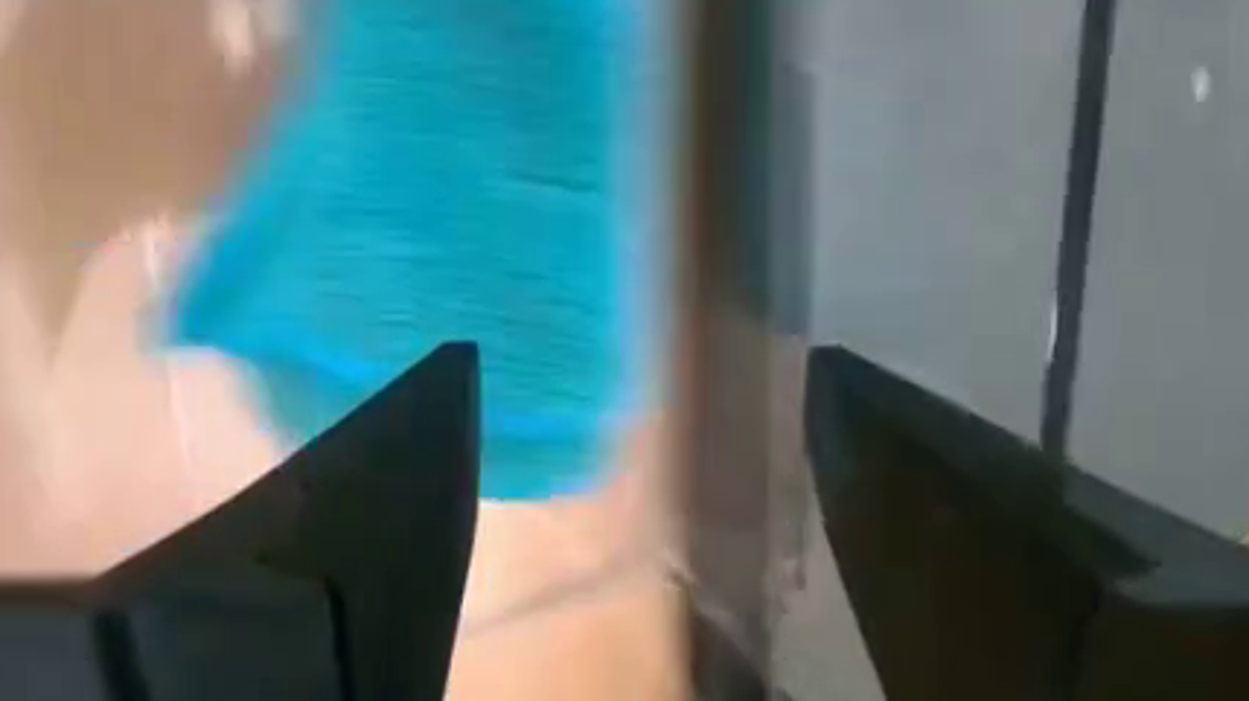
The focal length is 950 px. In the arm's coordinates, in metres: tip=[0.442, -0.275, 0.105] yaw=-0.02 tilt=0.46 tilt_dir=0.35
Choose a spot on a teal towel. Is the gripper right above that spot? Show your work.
Teal towel: at (391, 242)
Where the gripper would land: (394, 258)
Offset right in the image ≈ 0.000 m
Offset up in the image ≈ 0.003 m
Image right, in the arm's axes = (cos(yaw), sin(yaw)) = (cos(-0.02), sin(-0.02)) = (1.000, -0.020)
Image up, in the arm's axes = (-sin(yaw), cos(yaw)) = (0.020, 1.000)
Move = offset right × image right + offset up × image up = 0.000 × (1.000, -0.020) + 0.003 × (0.020, 1.000) = (0.000, 0.003) m
Goal = tip + move = (0.442, -0.275) + (0.000, 0.003) = (0.442, -0.272) m
Length of the move = √(0.000² + 0.003²) = 0.003 m
Lined up (within 0.02 m)? 0.003 < 0.02, so yes
